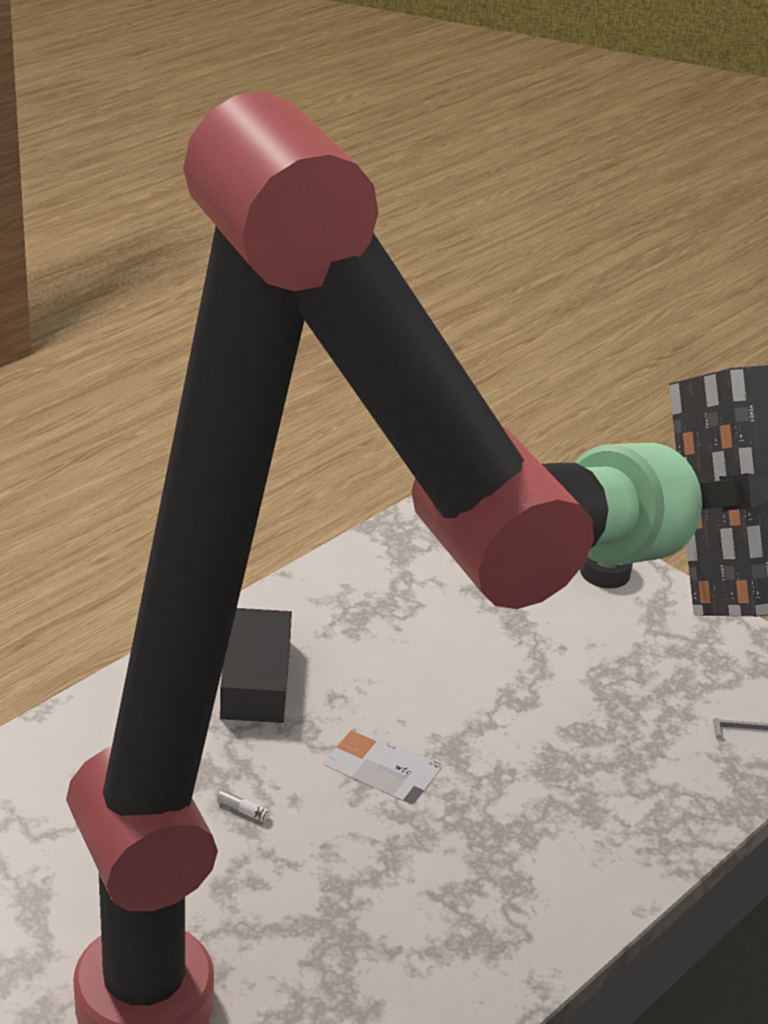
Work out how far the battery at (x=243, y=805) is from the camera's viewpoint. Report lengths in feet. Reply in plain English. That's 4.5 feet.
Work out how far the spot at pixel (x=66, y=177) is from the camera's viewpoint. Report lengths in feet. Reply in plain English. That's 12.8 feet.
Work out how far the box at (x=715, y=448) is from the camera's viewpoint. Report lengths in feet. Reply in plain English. That's 3.9 feet.
